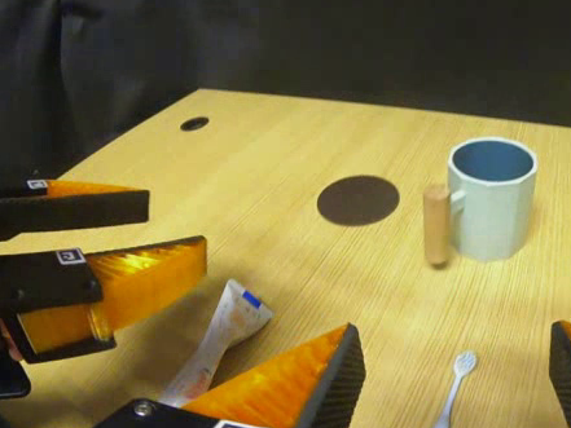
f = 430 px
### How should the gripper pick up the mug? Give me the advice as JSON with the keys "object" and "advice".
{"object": "mug", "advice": "Grip it firmly by the handle or around the body and keep it upright while lifting."}

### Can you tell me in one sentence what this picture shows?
Black and orange gripper fingers reach over a light wooden table holding a pale mug with a wooden handle, a dark round disc, a white tube and a small white utensil-like object.

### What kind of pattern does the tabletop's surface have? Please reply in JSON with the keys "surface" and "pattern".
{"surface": "tabletop", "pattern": "wood grain"}

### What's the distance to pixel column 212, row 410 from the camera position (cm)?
10.8 centimeters

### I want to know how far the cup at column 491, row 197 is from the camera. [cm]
27.8 centimeters

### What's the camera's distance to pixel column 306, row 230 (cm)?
41.6 centimeters

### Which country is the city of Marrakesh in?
Marrakesh is in Morocco.

